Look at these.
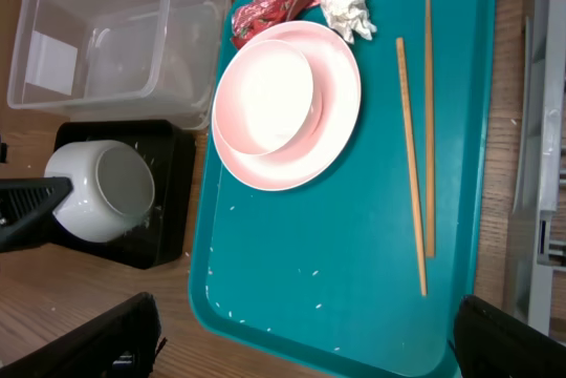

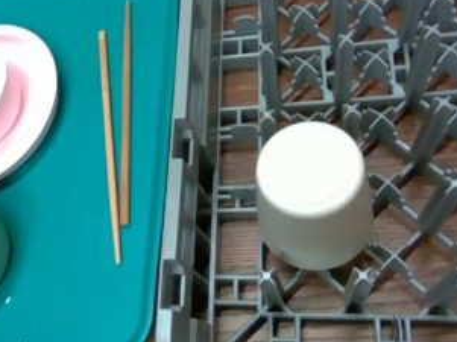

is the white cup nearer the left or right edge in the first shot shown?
left
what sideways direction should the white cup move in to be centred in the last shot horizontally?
left
